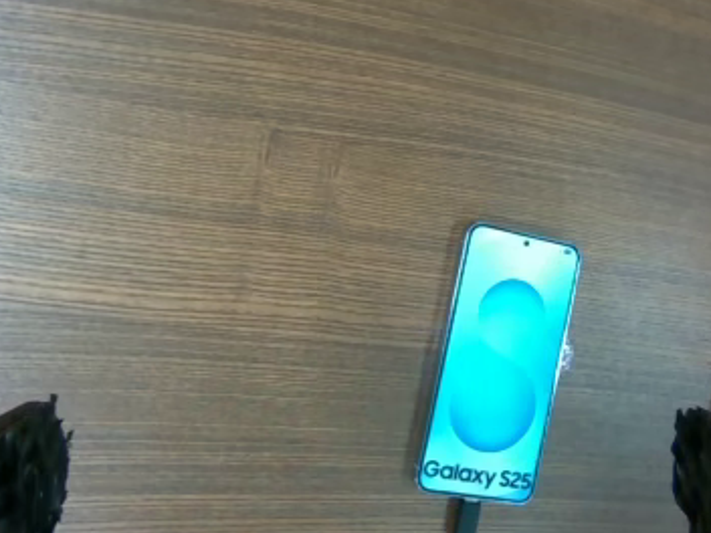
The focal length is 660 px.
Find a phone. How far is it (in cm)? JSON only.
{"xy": [518, 269], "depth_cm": 36.1}
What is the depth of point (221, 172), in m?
0.326
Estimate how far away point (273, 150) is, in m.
0.333
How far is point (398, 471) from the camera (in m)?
0.349
